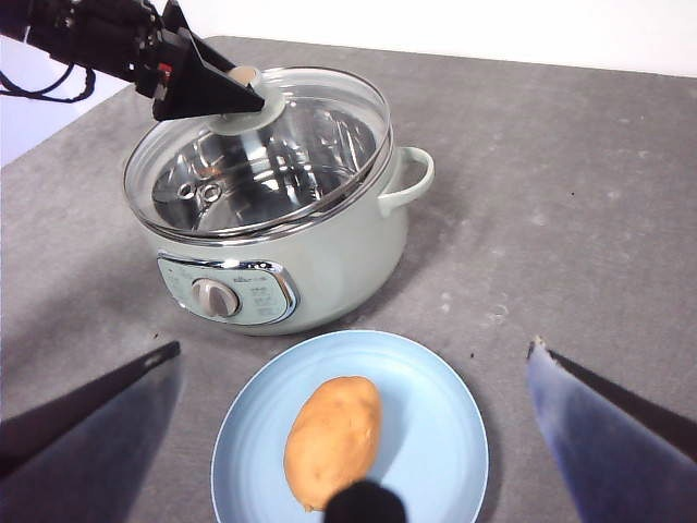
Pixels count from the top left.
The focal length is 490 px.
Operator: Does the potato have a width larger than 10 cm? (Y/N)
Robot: N
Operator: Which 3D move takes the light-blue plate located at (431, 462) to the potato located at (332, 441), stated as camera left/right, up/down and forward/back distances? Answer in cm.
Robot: Left 7.1 cm, up 2.8 cm, back 3.5 cm
